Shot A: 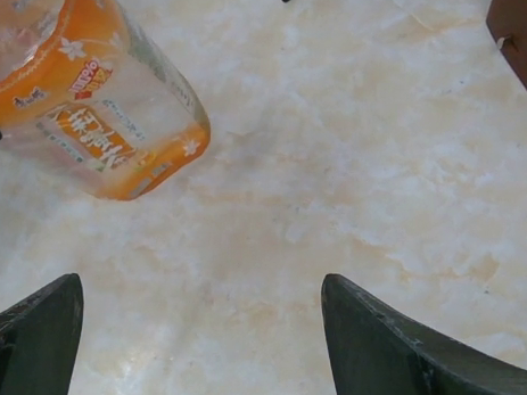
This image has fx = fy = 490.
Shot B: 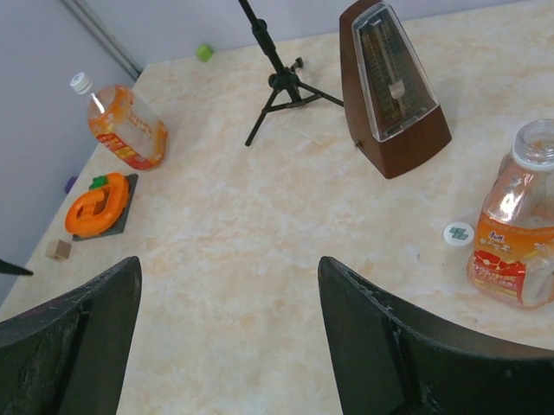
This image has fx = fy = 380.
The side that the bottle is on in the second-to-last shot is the left.
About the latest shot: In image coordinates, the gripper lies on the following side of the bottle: left.
